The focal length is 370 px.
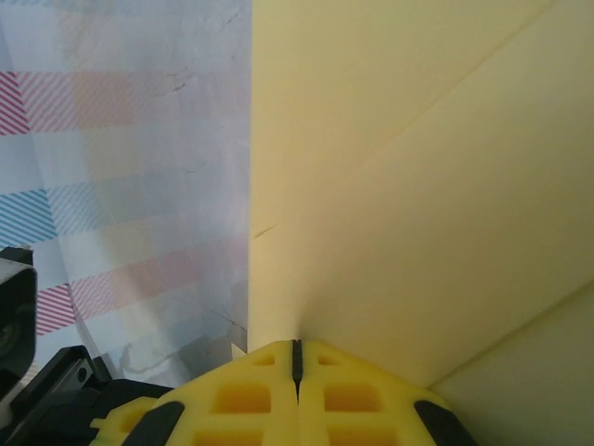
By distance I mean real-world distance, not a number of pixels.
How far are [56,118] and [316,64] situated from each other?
0.323m

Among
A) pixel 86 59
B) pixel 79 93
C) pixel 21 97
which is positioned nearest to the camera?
pixel 86 59

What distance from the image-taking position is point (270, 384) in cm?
6.9

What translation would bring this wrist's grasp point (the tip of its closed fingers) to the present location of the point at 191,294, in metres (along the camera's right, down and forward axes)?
(-0.044, -0.006, 0.061)

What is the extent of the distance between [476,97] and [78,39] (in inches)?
8.71

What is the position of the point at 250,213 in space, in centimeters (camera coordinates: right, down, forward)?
(-1.2, -0.3, 10.1)

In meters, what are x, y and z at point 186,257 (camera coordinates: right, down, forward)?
(-0.043, 0.014, 0.148)

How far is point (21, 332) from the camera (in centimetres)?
11.2

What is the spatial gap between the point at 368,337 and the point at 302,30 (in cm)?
6.3

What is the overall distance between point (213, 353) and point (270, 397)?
0.092 metres

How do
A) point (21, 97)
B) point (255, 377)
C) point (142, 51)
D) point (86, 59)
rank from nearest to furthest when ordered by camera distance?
point (255, 377) → point (142, 51) → point (86, 59) → point (21, 97)

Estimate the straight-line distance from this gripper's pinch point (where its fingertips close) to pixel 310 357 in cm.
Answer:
1.5

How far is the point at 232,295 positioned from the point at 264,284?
0.077 ft

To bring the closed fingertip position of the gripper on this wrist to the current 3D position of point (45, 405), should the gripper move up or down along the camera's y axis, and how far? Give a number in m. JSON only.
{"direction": "down", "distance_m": 0.029}

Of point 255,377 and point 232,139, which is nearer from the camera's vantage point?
point 255,377

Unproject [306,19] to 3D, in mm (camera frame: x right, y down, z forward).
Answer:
(3, -39, 68)

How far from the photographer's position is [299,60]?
0.238ft

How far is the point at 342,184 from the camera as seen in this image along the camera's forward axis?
0.072 metres

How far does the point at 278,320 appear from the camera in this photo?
0.101m

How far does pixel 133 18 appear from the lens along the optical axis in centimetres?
13.2

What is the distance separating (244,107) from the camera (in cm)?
9.1

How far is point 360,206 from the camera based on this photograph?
0.069 m

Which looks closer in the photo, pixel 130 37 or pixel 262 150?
pixel 262 150

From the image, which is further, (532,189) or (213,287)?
(213,287)

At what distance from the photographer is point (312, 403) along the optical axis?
61 mm

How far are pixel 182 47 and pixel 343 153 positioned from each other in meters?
0.070

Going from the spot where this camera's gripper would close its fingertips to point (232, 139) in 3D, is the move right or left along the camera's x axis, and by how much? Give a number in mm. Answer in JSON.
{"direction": "left", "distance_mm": 18}
